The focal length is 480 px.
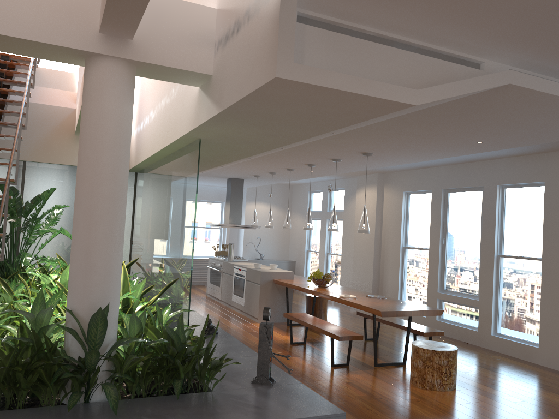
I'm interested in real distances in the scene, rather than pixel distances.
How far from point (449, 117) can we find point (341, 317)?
5502 mm

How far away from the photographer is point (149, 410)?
2957mm

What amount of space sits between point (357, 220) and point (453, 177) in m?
2.55

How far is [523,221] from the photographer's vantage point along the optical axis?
6.61m

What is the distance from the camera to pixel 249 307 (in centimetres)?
812

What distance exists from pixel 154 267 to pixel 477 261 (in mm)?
4696

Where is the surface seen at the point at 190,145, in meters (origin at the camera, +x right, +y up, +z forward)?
(-0.81, 0.58, 4.44)

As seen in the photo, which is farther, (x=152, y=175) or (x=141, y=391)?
(x=152, y=175)

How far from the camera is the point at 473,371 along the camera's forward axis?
565 centimetres

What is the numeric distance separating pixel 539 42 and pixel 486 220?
4587 millimetres

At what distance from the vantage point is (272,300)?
7.87 m

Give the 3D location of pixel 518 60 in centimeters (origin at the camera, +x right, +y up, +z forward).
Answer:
(156, 97, 315)

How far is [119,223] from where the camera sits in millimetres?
3186

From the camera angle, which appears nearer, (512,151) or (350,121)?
(350,121)

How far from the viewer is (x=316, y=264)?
1162 centimetres

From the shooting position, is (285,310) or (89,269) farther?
(285,310)

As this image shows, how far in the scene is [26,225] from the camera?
6143mm

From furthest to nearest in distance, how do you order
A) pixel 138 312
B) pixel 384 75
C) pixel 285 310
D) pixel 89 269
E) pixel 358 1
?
pixel 285 310 → pixel 138 312 → pixel 89 269 → pixel 384 75 → pixel 358 1

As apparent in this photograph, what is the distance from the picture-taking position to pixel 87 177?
3101 millimetres

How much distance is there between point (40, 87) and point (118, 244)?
4.89 metres

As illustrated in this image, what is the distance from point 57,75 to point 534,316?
24.4ft

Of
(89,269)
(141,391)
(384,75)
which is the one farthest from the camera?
(141,391)

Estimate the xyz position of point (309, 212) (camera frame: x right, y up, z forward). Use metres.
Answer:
(0.46, -0.05, 7.27)
